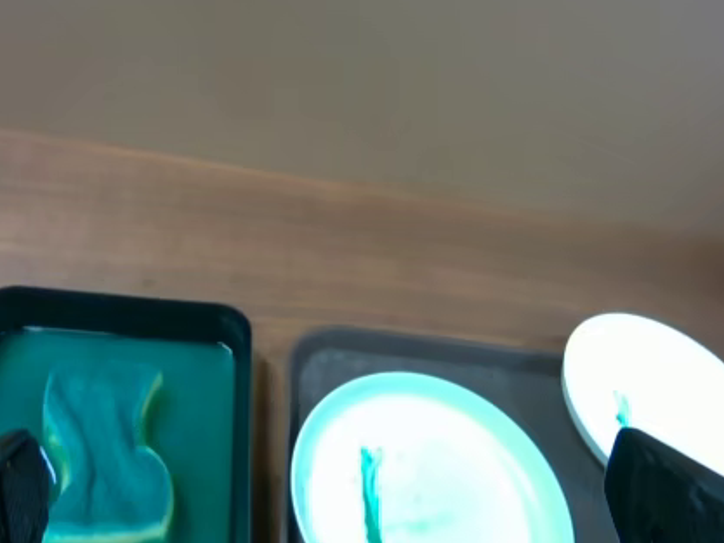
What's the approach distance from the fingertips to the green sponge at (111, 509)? 13.8 cm
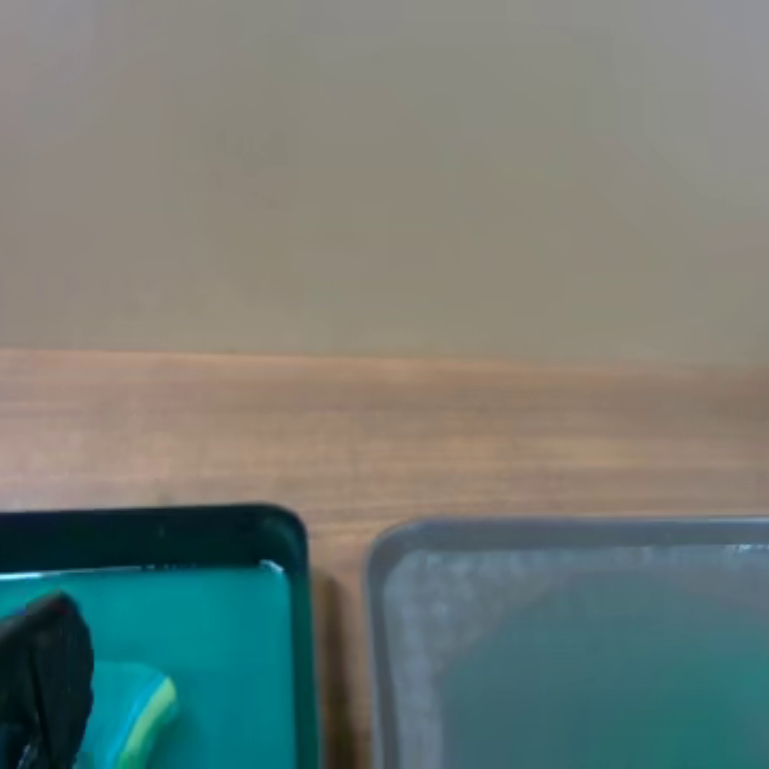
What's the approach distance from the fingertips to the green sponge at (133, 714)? 11.4 cm
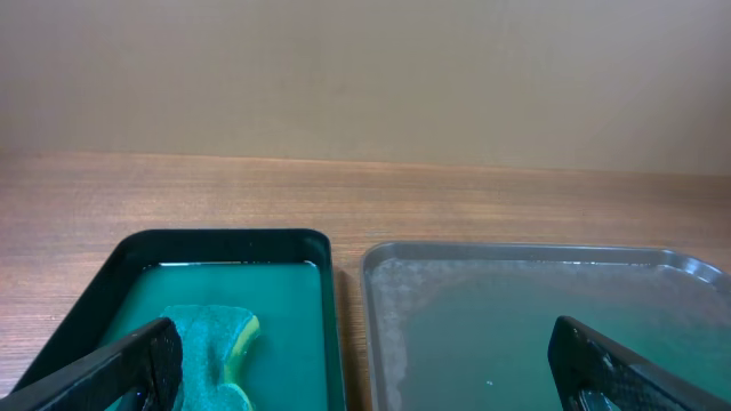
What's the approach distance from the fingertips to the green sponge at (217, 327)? 12.7 cm
